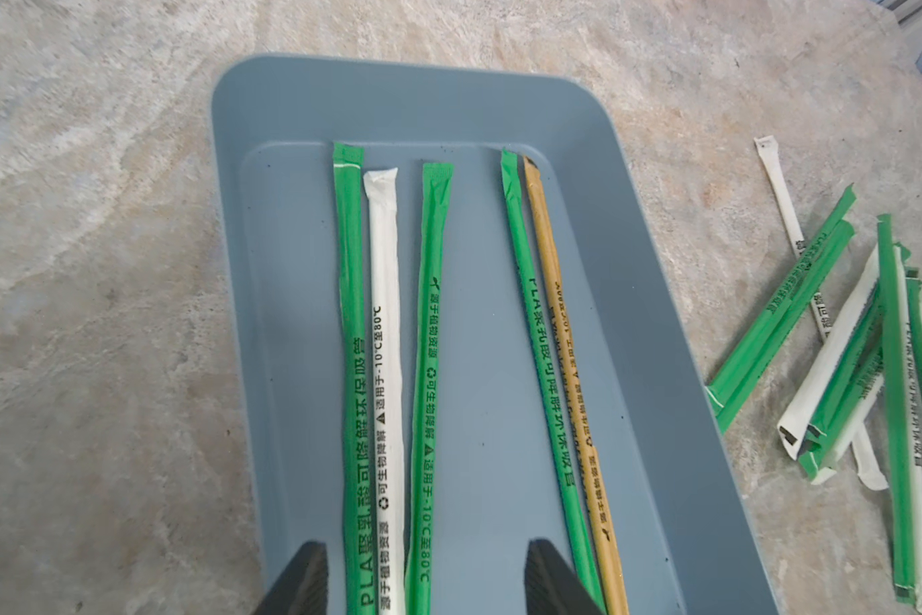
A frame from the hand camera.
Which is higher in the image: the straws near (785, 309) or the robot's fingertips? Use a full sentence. The straws near (785, 309) is higher in the image.
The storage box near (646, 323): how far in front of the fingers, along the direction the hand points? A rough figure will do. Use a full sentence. Along where the gripper points, the separation between its tips and the storage box near (646, 323) is 5in.
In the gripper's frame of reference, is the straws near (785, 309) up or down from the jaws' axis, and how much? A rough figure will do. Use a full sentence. For the arm to point straight at the straws near (785, 309), its up/down shift in the gripper frame is 2in down.
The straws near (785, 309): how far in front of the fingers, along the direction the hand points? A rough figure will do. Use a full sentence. Along where the gripper points, the separation between its tips and the straws near (785, 309) is 7in.
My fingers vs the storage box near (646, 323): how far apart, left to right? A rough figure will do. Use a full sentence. The horizontal offset in the image from the tool tip to the storage box near (646, 323) is 4in to the right.
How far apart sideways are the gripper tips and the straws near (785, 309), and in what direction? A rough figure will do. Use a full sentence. To be in line with the straws near (785, 309), the fingertips should slide 9in to the right.
